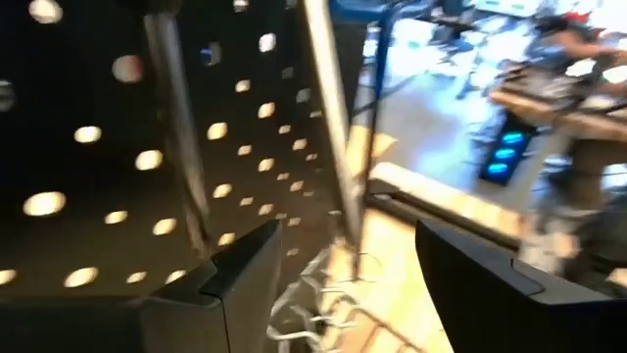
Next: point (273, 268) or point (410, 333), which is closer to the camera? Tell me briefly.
Point (273, 268), I think.

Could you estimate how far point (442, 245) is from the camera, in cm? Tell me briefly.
The depth is 8.4 cm.

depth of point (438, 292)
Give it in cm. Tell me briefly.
Roughly 8.6 cm from the viewpoint.

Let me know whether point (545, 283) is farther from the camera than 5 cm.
yep

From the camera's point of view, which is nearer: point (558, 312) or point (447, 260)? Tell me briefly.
Point (558, 312) is closer to the camera.

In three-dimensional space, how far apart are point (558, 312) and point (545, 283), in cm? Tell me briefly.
1.5 cm

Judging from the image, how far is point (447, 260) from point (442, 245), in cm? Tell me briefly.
It's about 0.5 cm.

